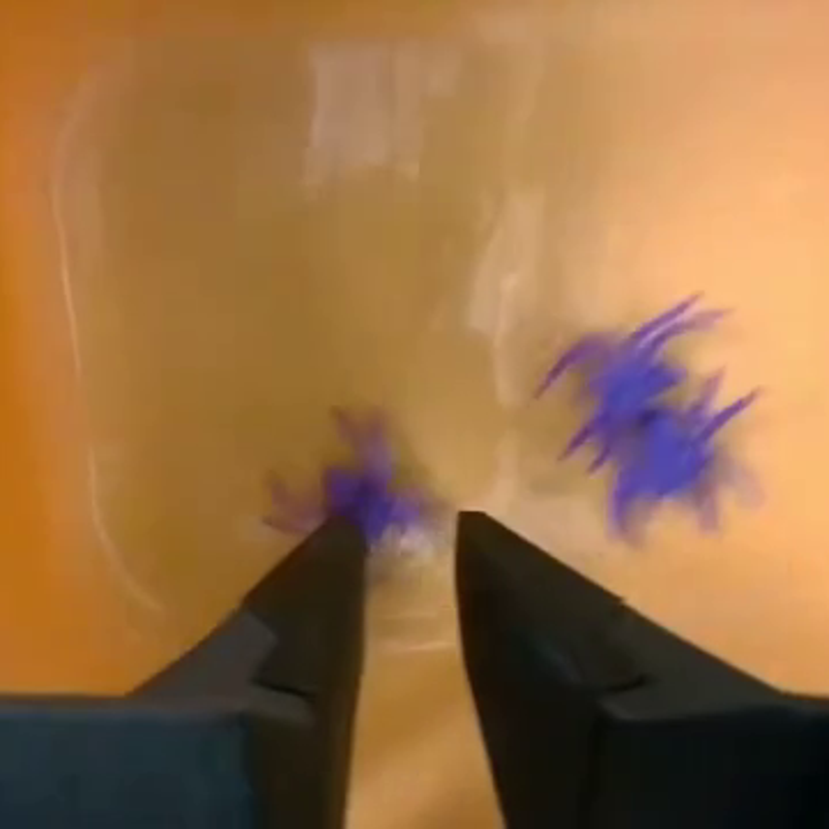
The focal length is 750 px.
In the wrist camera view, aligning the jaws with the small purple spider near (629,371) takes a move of 3.7 cm right and 2.0 cm up.
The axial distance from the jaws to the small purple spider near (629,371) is 2.5 cm.
